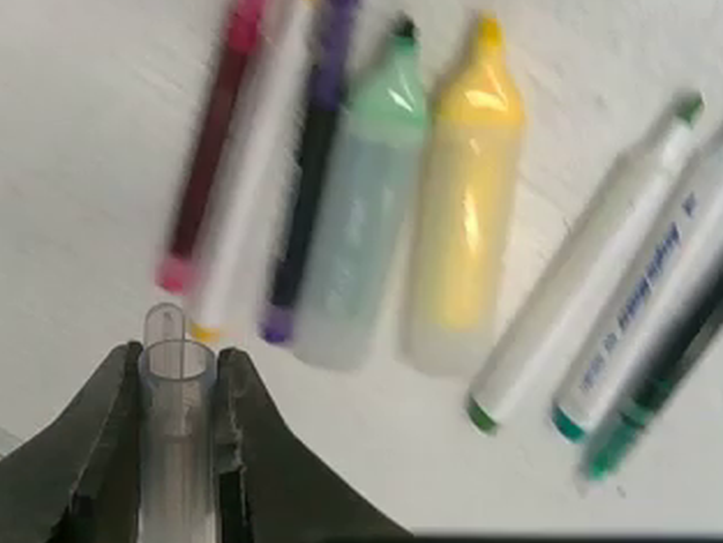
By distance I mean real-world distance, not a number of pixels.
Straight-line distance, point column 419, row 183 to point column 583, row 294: 0.058 meters.
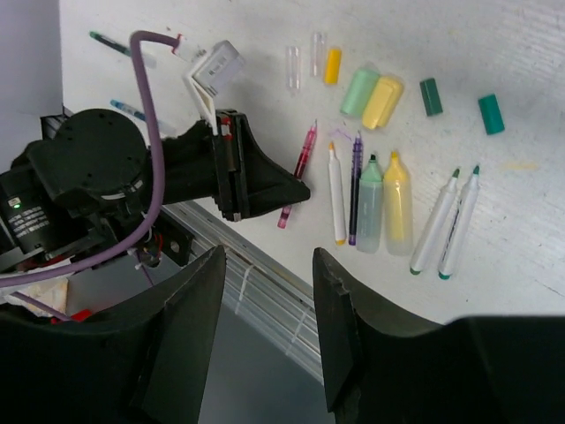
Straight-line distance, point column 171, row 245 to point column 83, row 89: 0.305 meters.
